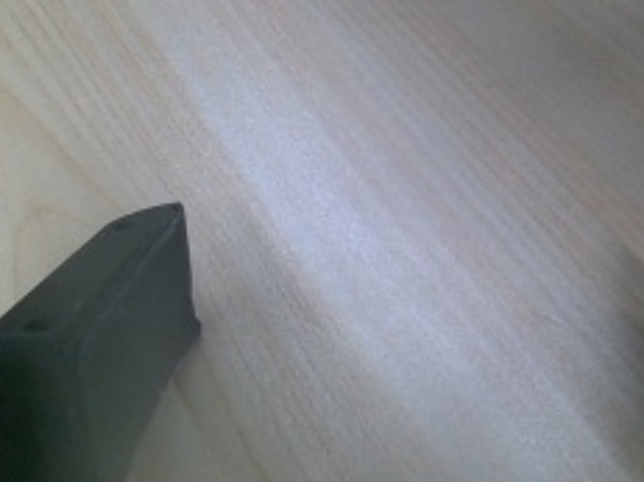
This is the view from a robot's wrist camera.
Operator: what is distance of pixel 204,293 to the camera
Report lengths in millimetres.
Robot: Looks like 108mm.
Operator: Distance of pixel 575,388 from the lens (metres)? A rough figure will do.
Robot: Around 0.09m.
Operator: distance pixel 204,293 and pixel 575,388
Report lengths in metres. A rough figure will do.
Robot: I get 0.06m.
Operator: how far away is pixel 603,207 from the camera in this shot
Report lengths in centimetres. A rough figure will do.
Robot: Depth: 11cm.
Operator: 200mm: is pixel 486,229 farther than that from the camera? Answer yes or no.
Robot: no
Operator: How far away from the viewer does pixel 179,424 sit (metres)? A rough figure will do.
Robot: About 0.10m from the camera.
